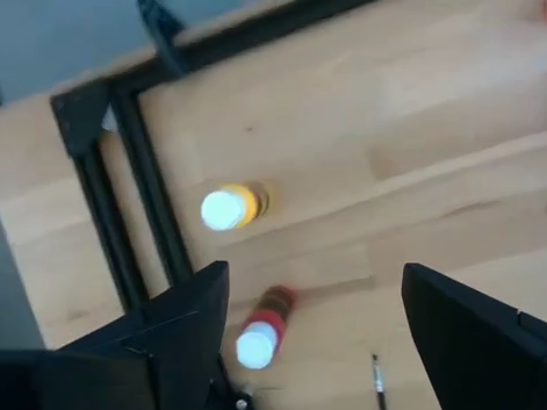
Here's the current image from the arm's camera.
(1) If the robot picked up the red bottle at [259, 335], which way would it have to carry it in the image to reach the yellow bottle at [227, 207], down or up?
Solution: up
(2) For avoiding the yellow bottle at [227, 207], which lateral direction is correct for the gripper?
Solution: right
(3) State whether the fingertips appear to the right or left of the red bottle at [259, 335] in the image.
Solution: right
